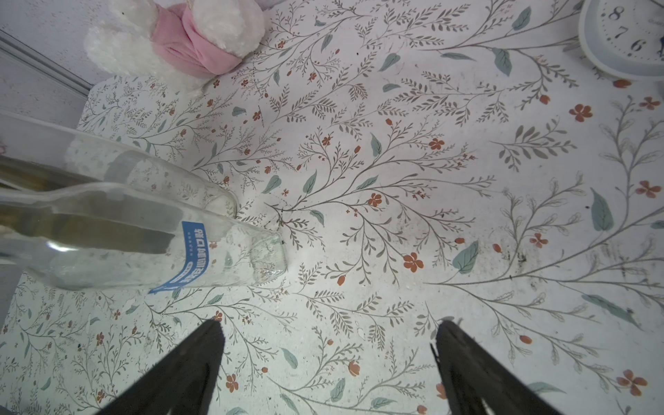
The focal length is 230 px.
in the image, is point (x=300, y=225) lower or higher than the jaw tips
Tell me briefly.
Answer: In the image, point (x=300, y=225) appears higher than the jaw tips.
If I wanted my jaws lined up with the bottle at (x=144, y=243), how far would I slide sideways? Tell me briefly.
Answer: It comes to 125 mm left.
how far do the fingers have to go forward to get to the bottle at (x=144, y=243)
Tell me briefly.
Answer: Looks like 64 mm.
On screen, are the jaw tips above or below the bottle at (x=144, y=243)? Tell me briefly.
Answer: In the 2D image, the jaw tips are below the bottle at (x=144, y=243).
